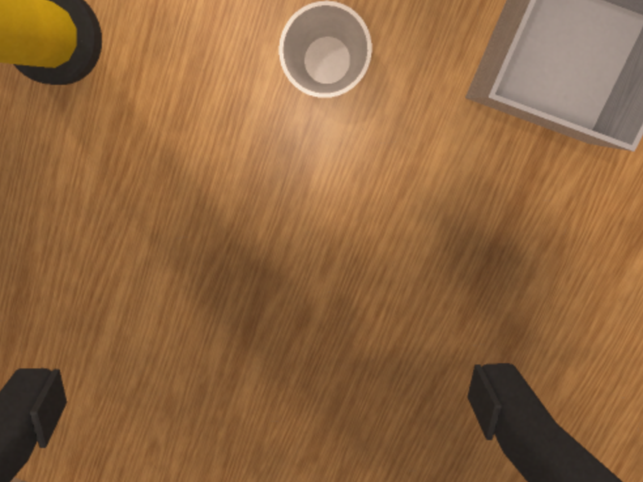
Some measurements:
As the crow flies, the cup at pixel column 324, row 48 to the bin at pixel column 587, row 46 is 9.3 inches.
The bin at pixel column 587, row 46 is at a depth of 18.6 inches.
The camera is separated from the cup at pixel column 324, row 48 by 18.8 inches.
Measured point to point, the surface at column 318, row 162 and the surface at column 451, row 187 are 5.2 inches apart.
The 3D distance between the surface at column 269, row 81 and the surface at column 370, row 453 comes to 16.3 inches.
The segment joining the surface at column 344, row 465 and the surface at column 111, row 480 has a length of 10.7 inches.
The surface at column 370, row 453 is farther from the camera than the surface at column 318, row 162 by 3.3 inches.
